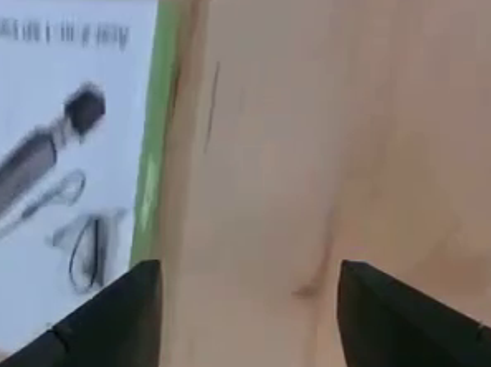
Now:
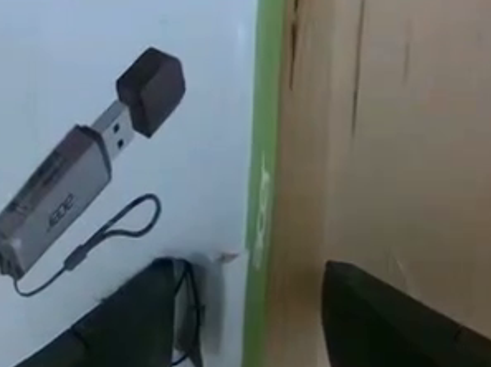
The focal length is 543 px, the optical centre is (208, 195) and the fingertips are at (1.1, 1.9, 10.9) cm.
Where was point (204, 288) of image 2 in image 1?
[106, 233]
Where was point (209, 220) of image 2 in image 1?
[112, 192]
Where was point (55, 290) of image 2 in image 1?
[14, 234]
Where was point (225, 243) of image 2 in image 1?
[121, 205]
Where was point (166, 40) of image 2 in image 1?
[96, 78]
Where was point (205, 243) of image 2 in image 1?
[110, 205]
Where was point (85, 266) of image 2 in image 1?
[34, 219]
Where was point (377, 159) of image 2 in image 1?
[221, 160]
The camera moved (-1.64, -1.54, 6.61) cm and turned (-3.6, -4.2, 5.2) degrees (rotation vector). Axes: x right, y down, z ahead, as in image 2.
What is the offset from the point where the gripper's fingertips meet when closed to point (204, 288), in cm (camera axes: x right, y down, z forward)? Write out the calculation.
Same point in image 1: (106, 233)
Lens distortion: small
Without the rotation = (106, 233) rotated by (3.6, 4.2, -5.2) degrees = (149, 206)
Parallax in y = 206 - 288 = -82 px
Pixels from centre = 206 - 195 = 11 px
Depth = (focal length * move down - pixels from centre * move ahead) / parallax = (543 * (-1.54) - 11 * 6.61) / (-82) = (-836.22 - 72.71) / (-82) = -908.93 / (-82) = 11.1 cm
Right of the camera = (x - centre x) * depth / focal length = (204 - 208) * 11.1 / 543 = -0.1 cm
Down from the camera = (y - centre y) * depth / focal length = (288 - 195) * 11.1 / 543 = 1.9 cm
From the fingertips = (right, down, depth) - fingertips = (-0.1, 1.9, 11.1) - (1.1, 1.9, 10.9) = (-1.2, 0.0, 0.2) cm
Between the fingers? yes
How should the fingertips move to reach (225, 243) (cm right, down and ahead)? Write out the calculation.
Same point in image 1: (121, 205)
Lens distortion: small
Without the rotation = (121, 205) rotated by (3.6, 4.2, -5.2) degrees = (161, 177)
Parallax in y = 177 - 243 = -66 px
Pixels from centre = 177 - 195 = -18 px
Depth = (focal length * move down - pixels from centre * move ahead) / parallax = (543 * (-1.54) - (-18) * 6.61) / (-66) = (-836.22 - (-118.98)) / (-66) = -717.24 / (-66) = 10.9 cm
Right of the camera = (x - centre x) * depth / focal length = (225 - 208) * 10.9 / 543 = 0.3 cm
Down from the camera = (y - centre y) * depth / focal length = (243 - 195) * 10.9 / 543 = 1.0 cm
From the fingertips = (right, down, depth) - fingertips = (0.3, 1.0, 10.9) - (1.1, 1.9, 10.9) = (-0.8, -0.9, 0.0) cm
Between the fingers? yes
